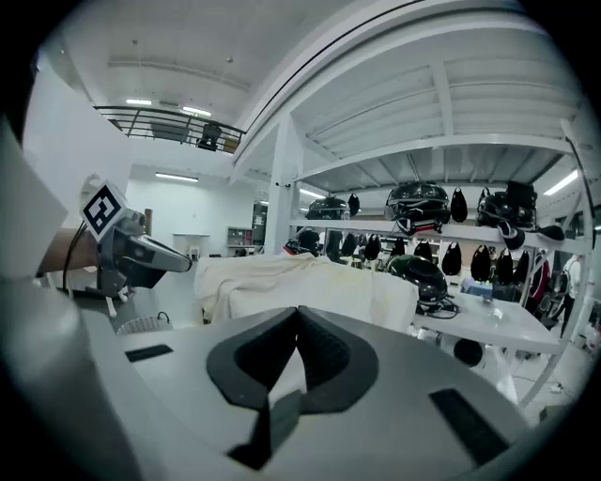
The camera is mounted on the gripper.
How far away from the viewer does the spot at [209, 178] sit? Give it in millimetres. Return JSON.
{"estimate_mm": 3773}

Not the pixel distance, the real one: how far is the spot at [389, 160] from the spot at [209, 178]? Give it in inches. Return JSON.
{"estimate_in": 186.2}

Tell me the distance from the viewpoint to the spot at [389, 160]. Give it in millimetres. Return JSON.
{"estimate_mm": 756}

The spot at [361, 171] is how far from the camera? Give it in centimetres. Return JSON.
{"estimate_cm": 99.3}

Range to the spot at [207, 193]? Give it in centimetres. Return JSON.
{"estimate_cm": 378.3}

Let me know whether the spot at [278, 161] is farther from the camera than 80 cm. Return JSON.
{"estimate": true}

